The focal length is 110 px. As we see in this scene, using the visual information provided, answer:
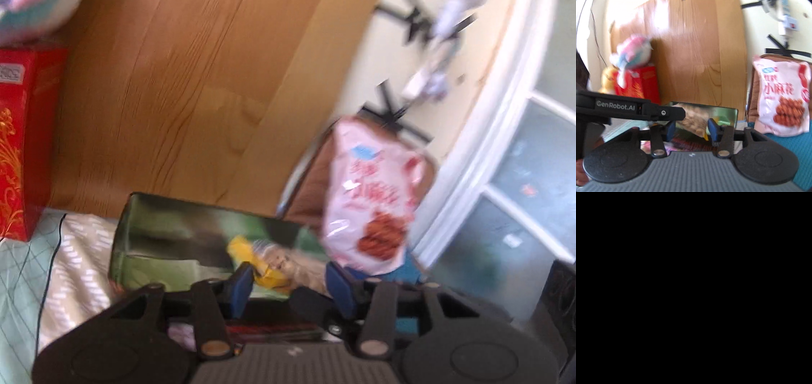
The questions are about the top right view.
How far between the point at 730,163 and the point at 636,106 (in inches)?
3.10

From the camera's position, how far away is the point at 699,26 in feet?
1.067

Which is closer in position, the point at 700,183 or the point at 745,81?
the point at 700,183

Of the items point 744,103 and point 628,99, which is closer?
point 628,99

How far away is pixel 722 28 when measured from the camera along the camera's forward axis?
0.298 meters

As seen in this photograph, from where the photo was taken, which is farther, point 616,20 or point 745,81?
point 616,20

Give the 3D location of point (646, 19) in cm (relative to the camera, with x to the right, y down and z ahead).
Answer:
(-20.5, -34.3, 39.0)

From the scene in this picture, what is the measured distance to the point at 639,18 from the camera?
0.397m

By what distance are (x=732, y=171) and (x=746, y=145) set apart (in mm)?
27

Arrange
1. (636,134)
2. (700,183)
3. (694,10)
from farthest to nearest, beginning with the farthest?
(694,10), (636,134), (700,183)

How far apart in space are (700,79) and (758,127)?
0.254m

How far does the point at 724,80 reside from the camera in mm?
363

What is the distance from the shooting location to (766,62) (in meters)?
0.261

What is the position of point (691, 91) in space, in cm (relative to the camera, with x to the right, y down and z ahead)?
(0.0, -1.1, 42.9)

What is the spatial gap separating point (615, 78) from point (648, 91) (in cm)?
19.0

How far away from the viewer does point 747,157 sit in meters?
0.048

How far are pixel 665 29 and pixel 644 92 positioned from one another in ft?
0.847

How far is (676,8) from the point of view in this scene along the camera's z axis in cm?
33.0

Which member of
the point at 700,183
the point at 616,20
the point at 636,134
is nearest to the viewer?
the point at 700,183

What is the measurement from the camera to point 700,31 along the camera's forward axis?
329 mm

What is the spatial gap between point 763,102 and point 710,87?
19.4 cm

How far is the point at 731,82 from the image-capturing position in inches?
14.05

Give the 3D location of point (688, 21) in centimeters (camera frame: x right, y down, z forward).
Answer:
(-1.0, -26.3, 33.3)
